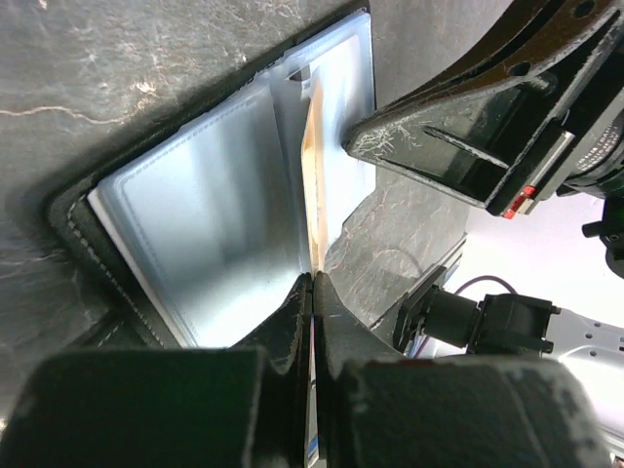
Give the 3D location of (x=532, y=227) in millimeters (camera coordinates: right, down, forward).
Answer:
(392, -14, 692)

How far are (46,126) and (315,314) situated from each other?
75 mm

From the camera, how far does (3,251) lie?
0.079 m

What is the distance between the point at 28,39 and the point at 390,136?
132mm

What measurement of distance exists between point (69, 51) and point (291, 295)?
8.3cm

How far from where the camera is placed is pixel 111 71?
88 millimetres

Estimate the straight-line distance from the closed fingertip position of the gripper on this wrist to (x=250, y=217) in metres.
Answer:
0.036

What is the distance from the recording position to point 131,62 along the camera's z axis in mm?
91

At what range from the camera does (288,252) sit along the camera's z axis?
0.170 m

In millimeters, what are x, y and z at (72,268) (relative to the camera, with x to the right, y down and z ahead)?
(-60, 8, 93)

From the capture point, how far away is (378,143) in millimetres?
172

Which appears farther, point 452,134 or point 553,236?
point 553,236

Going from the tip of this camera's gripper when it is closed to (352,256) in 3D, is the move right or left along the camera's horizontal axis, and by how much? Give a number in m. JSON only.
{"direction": "right", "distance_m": 0.025}

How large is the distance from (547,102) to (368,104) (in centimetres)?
8.1

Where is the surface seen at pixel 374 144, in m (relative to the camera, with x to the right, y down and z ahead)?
(0.026, -0.041, 0.172)

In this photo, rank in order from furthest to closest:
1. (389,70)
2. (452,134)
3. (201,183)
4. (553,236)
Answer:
(553,236) → (389,70) → (452,134) → (201,183)

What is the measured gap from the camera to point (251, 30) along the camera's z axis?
0.121 m

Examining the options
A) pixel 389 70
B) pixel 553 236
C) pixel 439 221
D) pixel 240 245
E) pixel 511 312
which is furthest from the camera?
pixel 553 236

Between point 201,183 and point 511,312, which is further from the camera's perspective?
point 511,312

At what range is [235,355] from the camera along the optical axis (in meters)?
0.034

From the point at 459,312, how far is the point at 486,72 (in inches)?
13.66

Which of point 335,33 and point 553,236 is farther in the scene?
point 553,236

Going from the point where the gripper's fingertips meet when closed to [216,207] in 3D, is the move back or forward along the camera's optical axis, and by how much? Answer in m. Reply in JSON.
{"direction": "back", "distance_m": 0.025}

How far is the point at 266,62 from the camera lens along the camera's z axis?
0.131 metres

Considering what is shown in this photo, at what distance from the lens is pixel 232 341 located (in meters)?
0.154

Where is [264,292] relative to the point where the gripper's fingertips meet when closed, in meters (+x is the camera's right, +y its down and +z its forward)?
(-0.021, 0.005, 0.014)

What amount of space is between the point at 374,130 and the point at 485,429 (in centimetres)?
15.1
